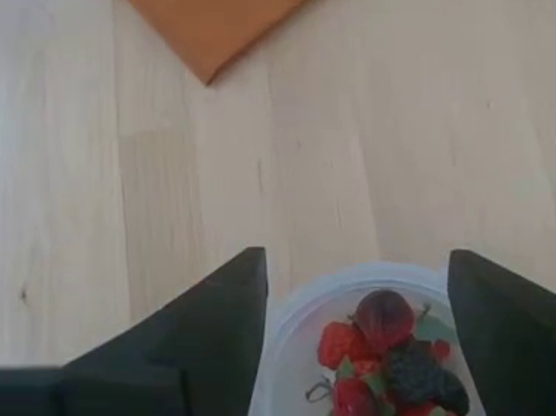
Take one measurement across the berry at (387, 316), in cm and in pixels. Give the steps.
Real size ≈ 2.2 cm
Edges: (363, 331), (407, 304)
Size in the image = √((407 − 363)² + (331 − 304)²) = 52 px
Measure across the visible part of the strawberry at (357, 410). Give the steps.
Real size ≈ 1.8 cm
Edges: (333, 410), (378, 410)
Size in the image = 378 − 333 = 45 px
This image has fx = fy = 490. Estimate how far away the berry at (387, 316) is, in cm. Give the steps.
Distance = focal length × real size ÷ size in the image = 490 × 2.2 ÷ 52 = 20.7 cm
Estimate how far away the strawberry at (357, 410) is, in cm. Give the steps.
Distance = focal length × real size ÷ size in the image = 490 × 1.8 ÷ 45 = 19.6 cm
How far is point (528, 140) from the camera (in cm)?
25.4
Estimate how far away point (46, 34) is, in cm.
30.7
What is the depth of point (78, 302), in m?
0.268
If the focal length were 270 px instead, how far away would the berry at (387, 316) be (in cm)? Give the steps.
Distance = focal length × real size ÷ size in the image = 270 × 2.2 ÷ 52 = 11.4 cm
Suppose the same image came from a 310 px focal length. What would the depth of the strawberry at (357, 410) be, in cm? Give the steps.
Distance = focal length × real size ÷ size in the image = 310 × 1.8 ÷ 45 = 12.4 cm
